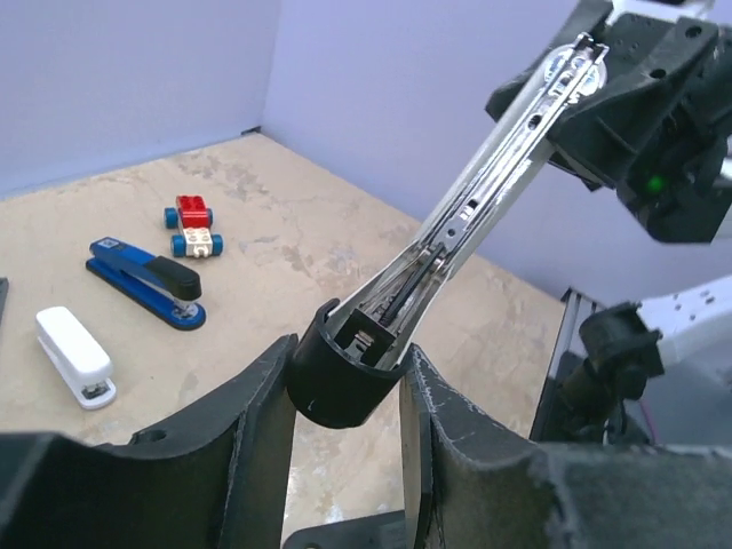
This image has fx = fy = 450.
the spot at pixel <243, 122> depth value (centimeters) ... 92.7
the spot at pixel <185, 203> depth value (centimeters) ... 58.8
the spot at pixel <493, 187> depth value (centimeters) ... 23.3
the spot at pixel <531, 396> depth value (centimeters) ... 58.0
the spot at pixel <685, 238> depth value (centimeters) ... 37.7
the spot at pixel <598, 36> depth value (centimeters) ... 28.5
